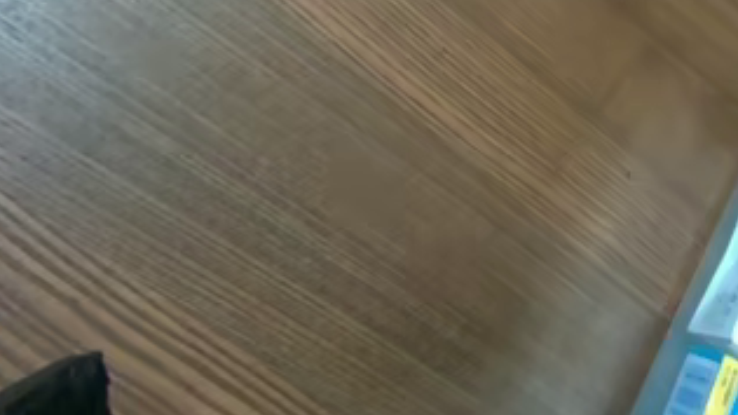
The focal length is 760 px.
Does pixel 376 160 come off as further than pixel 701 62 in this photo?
No

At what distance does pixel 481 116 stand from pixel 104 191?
0.15m

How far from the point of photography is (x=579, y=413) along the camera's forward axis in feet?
1.13

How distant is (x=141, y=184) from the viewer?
1.006 ft

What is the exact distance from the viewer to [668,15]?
353 millimetres

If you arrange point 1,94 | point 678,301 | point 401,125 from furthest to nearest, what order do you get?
point 678,301
point 401,125
point 1,94

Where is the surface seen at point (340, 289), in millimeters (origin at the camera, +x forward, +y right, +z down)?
(323, -10, 33)

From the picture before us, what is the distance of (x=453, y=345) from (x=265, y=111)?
0.13 m

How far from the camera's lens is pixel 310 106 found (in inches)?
12.55

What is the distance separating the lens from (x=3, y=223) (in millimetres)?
298

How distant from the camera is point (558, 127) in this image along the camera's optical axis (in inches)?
13.44

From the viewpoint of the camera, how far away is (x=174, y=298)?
0.31m

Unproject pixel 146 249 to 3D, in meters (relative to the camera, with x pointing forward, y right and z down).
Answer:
(0.308, -0.083, 0.015)

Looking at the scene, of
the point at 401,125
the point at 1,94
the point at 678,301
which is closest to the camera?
the point at 1,94

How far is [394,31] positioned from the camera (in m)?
0.33

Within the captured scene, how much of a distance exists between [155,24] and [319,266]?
0.12 meters

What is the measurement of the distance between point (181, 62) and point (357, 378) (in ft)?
0.48

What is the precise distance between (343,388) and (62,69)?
165 millimetres

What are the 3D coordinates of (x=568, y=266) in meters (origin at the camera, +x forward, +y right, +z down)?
(0.344, 0.091, 0.027)

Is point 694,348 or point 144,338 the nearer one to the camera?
point 144,338

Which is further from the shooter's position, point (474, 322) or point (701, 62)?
point (701, 62)

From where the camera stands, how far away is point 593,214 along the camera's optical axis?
0.35 m

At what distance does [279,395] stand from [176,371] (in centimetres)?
4.0
